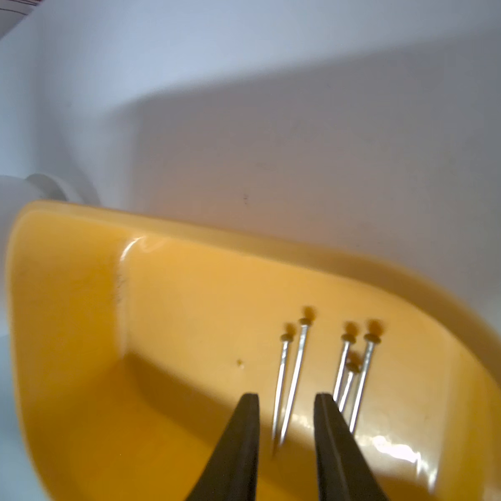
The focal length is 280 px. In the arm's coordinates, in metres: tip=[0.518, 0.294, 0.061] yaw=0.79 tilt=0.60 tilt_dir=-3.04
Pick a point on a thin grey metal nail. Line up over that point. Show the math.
Thin grey metal nail: pixel (304, 320)
Spot straight below the gripper: (332, 349)
Error right in the picture: about -0.015 m
Error up in the picture: about 0.012 m
Picture right, in the arm's axes = (cos(yaw), sin(yaw)) = (cos(0.79), sin(0.79)) = (0.704, 0.710)
Picture up, in the arm's axes = (-sin(yaw), cos(yaw)) = (-0.710, 0.704)
Move = error right * picture right + error up * picture up = -0.015 * (0.704, 0.710) + 0.012 * (-0.710, 0.704) = (-0.019, -0.002) m
New position = tip + move = (0.518, 0.294) + (-0.019, -0.002) = (0.499, 0.292) m
Length of the move = sqrt((-0.019)^2 + (-0.002)^2) = 0.019 m
Lined up before the move (within 0.02 m)? 0.019 < 0.02, so yes
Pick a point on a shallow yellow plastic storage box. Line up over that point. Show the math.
Shallow yellow plastic storage box: pixel (154, 308)
Spot straight below the gripper: (332, 349)
Error right in the picture: about -0.125 m
Error up in the picture: about 0.001 m
Picture right, in the arm's axes = (cos(yaw), sin(yaw)) = (cos(0.79), sin(0.79)) = (0.704, 0.710)
Picture up, in the arm's axes = (-sin(yaw), cos(yaw)) = (-0.710, 0.704)
Move = error right * picture right + error up * picture up = -0.125 * (0.704, 0.710) + 0.001 * (-0.710, 0.704) = (-0.089, -0.088) m
New position = tip + move = (0.518, 0.294) + (-0.089, -0.088) = (0.429, 0.206) m
Length of the move = sqrt((-0.089)^2 + (-0.088)^2) = 0.125 m
Lined up before the move (within 0.02 m)? 0.125 >= 0.02, so no
